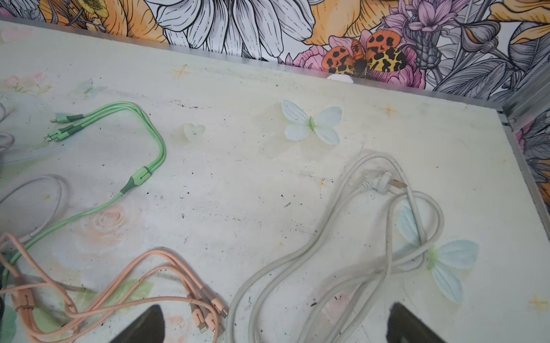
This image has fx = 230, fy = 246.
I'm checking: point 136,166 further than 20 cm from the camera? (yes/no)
yes
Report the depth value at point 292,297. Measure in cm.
24.3 cm
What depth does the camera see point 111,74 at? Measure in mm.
410 mm
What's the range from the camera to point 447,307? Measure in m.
0.248 m
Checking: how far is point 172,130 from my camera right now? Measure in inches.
14.0 in
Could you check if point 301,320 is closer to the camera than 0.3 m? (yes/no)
yes
